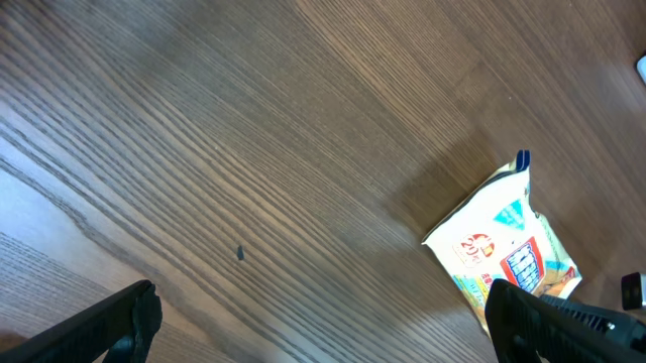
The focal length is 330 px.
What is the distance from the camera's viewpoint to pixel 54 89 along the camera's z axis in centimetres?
23.2

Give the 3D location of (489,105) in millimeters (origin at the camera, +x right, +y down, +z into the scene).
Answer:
(166, -77, 326)

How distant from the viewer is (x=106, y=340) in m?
0.07

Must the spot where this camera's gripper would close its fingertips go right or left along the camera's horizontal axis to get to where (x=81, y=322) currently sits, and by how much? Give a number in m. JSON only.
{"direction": "left", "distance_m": 0.050}

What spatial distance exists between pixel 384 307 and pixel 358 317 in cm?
2.8

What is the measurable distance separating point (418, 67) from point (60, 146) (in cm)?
29.9

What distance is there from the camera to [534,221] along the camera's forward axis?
34.2 cm

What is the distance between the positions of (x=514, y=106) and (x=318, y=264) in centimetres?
25.5

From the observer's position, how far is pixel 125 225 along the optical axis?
0.26 meters

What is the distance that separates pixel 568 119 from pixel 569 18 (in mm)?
103

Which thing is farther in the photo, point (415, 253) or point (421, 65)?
point (415, 253)

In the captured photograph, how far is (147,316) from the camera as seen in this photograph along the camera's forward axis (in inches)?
3.55

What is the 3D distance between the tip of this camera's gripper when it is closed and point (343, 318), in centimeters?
25.0

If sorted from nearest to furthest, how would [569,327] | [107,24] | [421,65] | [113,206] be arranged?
[569,327], [107,24], [113,206], [421,65]

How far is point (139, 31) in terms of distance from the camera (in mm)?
240

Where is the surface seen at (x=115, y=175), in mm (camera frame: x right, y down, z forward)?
(-161, -5, 252)

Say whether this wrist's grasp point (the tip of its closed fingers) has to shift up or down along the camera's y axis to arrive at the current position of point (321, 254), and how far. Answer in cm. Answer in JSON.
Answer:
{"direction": "down", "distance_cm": 3.4}

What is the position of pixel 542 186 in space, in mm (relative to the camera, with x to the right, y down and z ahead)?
(243, 4, 360)

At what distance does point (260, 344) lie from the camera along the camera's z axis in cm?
30.6

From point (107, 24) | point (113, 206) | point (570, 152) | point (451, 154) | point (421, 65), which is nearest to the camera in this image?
point (107, 24)

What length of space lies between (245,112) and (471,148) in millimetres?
223

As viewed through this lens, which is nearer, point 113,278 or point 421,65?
point 113,278

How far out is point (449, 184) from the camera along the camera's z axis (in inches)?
12.96

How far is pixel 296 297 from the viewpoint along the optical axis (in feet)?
1.01

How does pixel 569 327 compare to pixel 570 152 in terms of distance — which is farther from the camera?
pixel 570 152

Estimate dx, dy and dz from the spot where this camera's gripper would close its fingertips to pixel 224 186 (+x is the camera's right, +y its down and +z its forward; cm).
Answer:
(-8.2, -3.1, 17.8)

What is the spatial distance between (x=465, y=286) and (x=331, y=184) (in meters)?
0.19
